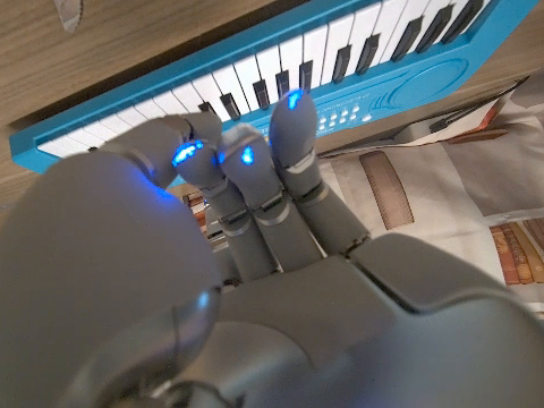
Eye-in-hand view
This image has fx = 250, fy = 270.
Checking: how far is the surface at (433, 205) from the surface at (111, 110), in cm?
~57.0cm
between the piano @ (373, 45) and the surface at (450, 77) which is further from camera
the surface at (450, 77)
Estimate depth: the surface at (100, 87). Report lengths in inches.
~7.5in
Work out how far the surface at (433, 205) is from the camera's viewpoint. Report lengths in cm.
~54.7cm
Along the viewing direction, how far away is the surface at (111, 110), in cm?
~18.1cm
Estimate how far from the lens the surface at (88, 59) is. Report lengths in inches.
~6.5in
